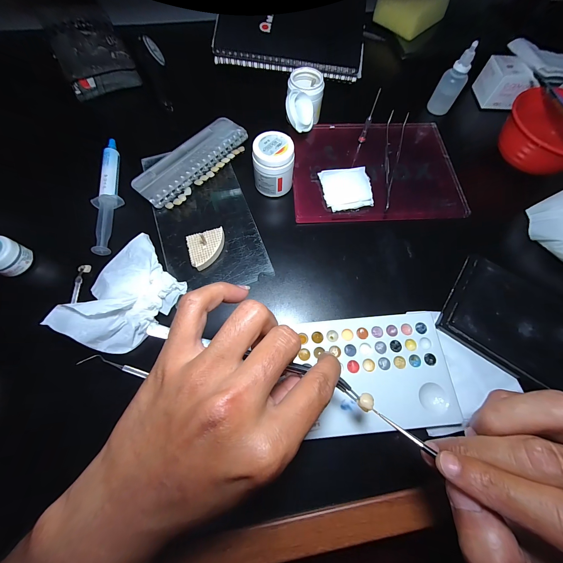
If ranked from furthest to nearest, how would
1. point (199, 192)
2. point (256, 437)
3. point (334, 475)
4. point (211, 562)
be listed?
point (199, 192) → point (334, 475) → point (211, 562) → point (256, 437)

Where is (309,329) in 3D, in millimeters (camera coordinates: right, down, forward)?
(26, 44, 226)

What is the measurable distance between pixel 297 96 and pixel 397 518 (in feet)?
1.333

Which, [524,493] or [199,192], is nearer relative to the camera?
[524,493]

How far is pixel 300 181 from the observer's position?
29.4cm

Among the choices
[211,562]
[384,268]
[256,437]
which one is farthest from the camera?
[384,268]

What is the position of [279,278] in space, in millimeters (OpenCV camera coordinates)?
(-2, -3, 254)

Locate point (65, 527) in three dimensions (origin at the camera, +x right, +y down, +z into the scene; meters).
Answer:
(-0.095, 0.109, 0.109)

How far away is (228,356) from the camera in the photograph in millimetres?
122

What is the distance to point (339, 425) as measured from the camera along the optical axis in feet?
0.648

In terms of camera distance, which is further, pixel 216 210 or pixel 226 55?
pixel 226 55

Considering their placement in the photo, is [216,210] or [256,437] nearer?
[256,437]

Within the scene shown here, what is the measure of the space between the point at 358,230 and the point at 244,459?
241 millimetres

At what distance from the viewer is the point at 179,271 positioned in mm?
249

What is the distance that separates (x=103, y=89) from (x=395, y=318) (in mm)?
471

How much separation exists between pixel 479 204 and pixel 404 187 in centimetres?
12.3

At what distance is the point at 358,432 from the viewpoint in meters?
0.196

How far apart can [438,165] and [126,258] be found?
368 millimetres

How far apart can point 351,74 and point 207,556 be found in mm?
539

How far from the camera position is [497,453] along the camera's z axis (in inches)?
4.82

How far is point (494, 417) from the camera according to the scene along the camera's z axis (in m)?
0.127

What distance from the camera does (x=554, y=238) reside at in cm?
25.5

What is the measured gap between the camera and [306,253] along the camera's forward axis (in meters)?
0.268
